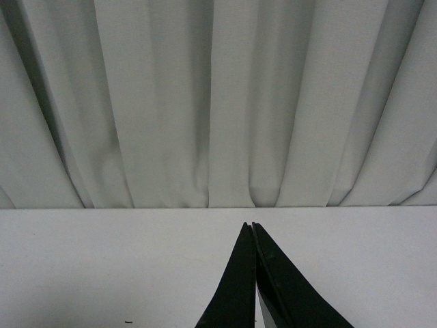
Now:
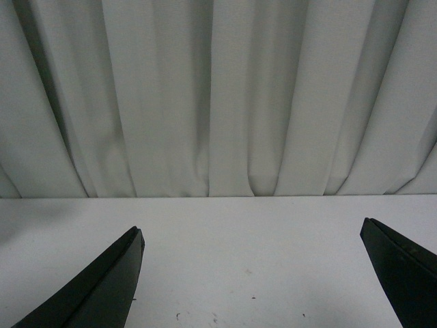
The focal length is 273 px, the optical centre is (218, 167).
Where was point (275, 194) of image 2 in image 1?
[277, 205]
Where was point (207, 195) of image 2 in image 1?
[207, 205]
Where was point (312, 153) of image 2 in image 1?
[316, 164]
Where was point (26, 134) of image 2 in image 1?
[18, 145]
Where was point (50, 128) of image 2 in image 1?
[43, 139]
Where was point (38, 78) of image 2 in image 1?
[29, 87]
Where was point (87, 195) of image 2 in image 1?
[84, 206]
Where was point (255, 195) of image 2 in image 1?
[255, 206]
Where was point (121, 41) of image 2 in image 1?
[116, 50]
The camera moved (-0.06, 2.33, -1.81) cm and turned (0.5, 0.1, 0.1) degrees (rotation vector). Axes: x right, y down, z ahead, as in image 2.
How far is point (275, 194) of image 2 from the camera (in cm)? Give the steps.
Match in image 1: (277, 205)
Lens distortion: small
With the camera's turn undone = (277, 205) rotated by (-0.5, -0.1, -0.1) degrees = (277, 207)
Shift in y = 207 - 194 = 13 px
Pixels from centre = 207 - 167 = 40 px
Depth = (focal length × move down - pixels from centre × move ahead) / shift = (273 × 2.33 - 40 × (-1.81)) / 13 = (636.09 - (-72.4)) / 13 = 708.49 / 13 = 54.5 cm
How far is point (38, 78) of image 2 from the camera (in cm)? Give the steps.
Match in image 1: (29, 87)
Lens distortion: small
With the camera's turn undone = (29, 87) rotated by (-0.5, -0.1, -0.1) degrees = (29, 90)
Shift in y = 90 - 78 = 12 px
Pixels from centre = 90 - 167 = -77 px
Depth = (focal length × move down - pixels from centre × move ahead) / shift = (273 × 2.33 - (-77) × (-1.81)) / 12 = (636.09 - 139.37) / 12 = 496.72 / 12 = 41.4 cm
